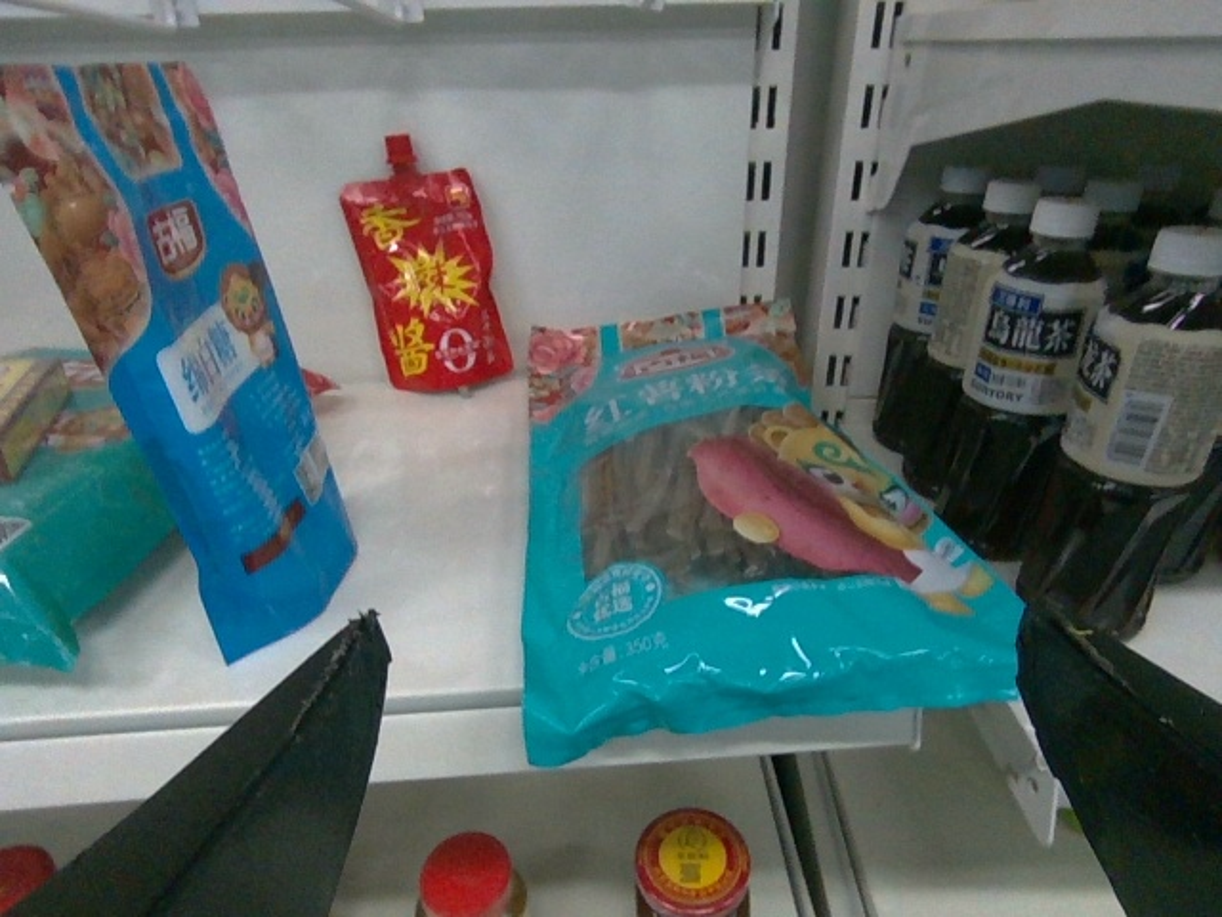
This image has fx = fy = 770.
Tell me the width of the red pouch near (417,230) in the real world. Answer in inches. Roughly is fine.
4 in
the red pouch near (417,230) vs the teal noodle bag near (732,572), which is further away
the red pouch
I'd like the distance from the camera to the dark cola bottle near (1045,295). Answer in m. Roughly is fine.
0.39 m
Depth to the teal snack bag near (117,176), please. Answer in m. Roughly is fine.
0.26 m
